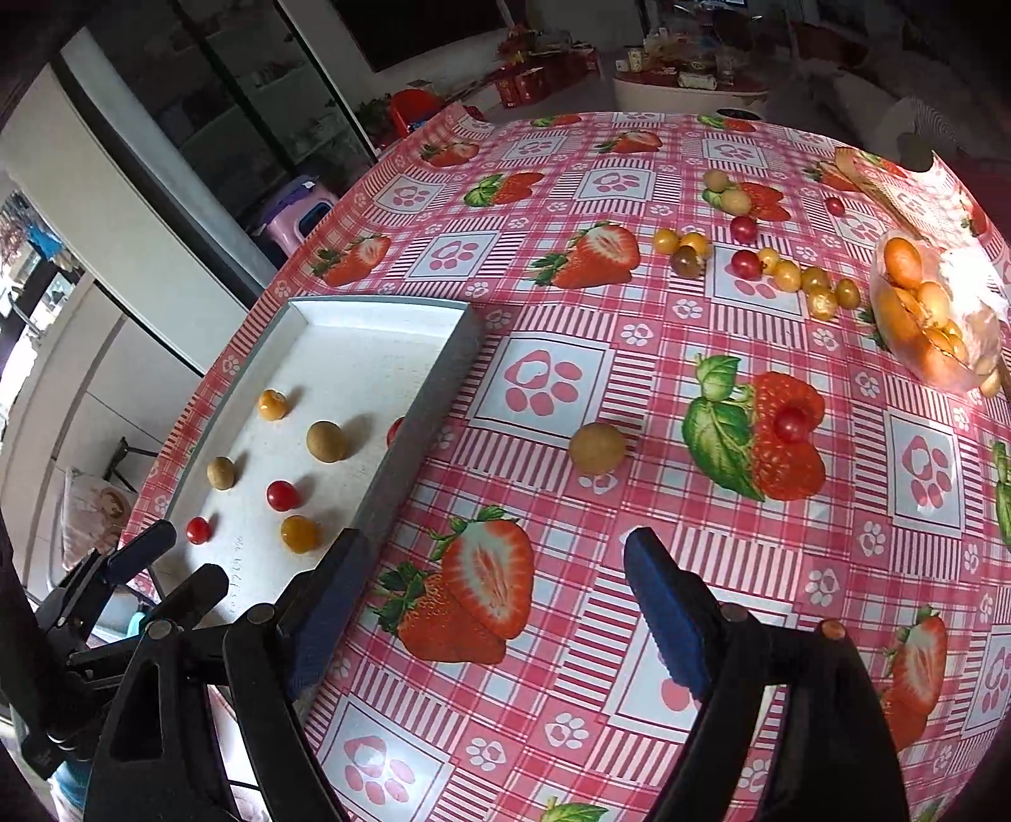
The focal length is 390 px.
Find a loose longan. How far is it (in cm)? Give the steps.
Position in the image: (598, 447)
Edge pixels: (578, 472), (615, 427)
Size in pixels = sqrt((615 - 578)^2 + (472 - 427)^2) = 58 px
Actual size ≈ 2.7 cm
Distance from the camera = focal length * actual size / size in pixels = 390 * 2.7 / 58 = 18.2 cm
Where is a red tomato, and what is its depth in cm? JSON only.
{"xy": [792, 422], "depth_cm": 15.1}
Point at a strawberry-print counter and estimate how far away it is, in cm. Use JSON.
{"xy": [727, 570], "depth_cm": 14.6}
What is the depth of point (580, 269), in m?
0.261
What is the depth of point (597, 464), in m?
0.176
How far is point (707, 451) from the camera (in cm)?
17.5
